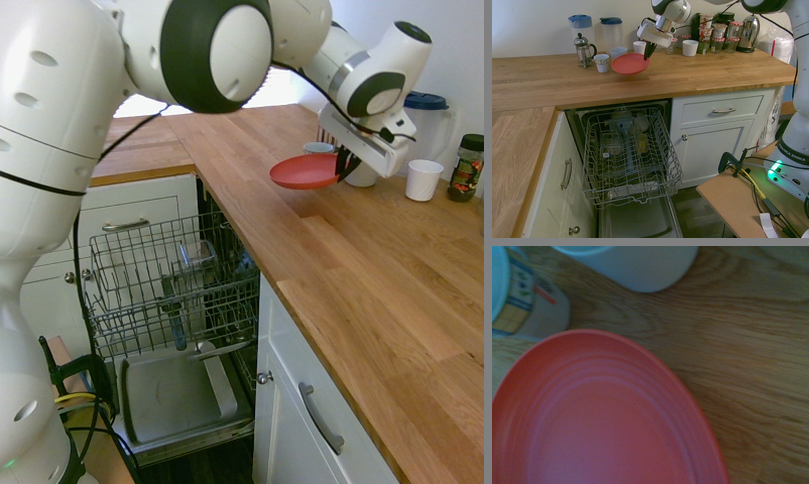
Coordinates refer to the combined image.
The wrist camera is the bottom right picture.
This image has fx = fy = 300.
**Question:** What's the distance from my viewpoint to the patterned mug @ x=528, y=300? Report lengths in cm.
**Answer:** Roughly 24 cm from the viewpoint.

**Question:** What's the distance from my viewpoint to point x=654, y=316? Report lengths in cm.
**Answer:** Roughly 26 cm from the viewpoint.

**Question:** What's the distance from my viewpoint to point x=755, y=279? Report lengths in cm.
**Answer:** Roughly 23 cm from the viewpoint.

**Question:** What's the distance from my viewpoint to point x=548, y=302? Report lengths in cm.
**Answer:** Roughly 26 cm from the viewpoint.

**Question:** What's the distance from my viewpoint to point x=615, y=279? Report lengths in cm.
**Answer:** Roughly 23 cm from the viewpoint.

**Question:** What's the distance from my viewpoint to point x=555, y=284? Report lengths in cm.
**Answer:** Roughly 31 cm from the viewpoint.

